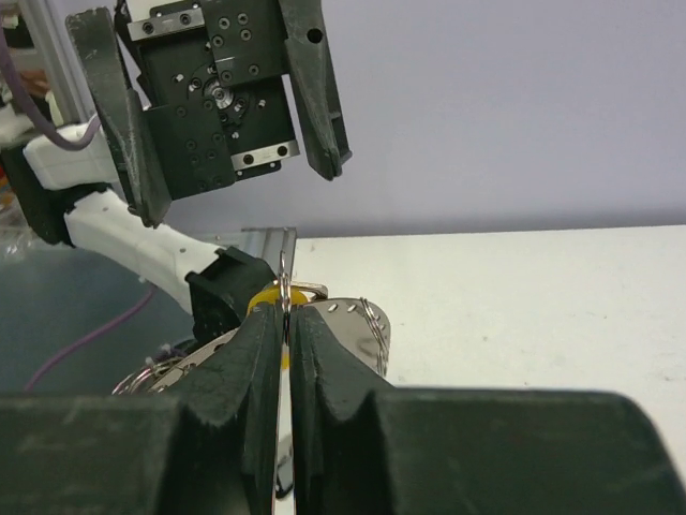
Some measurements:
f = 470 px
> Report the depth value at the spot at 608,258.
27.4 inches
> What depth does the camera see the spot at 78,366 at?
21.3 inches
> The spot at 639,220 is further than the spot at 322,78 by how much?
22.4 inches
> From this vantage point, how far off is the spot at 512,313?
24.0 inches
